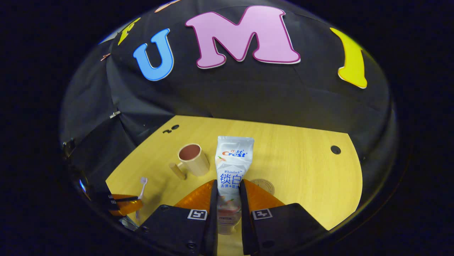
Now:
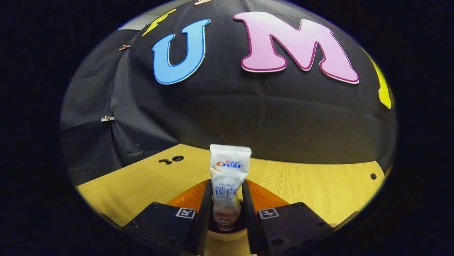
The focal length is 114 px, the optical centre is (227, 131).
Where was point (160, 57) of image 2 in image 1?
[143, 62]
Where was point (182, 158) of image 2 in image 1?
[178, 126]
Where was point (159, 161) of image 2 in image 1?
[162, 132]
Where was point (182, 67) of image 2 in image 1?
[161, 69]
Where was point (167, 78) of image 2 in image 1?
[153, 76]
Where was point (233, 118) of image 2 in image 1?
[203, 96]
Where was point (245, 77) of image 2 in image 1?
[203, 71]
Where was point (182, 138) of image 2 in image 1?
[176, 111]
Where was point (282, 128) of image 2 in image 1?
[234, 99]
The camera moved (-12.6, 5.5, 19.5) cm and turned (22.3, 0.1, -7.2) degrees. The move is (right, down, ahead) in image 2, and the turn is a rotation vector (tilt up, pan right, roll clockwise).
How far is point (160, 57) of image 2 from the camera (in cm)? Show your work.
In image 1: (143, 62)
Lens distortion: too large to triangulate
Estimated depth ~ 32.2 cm
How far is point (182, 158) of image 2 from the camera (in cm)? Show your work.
In image 1: (178, 126)
Lens distortion: too large to triangulate
Estimated depth ~ 45.5 cm
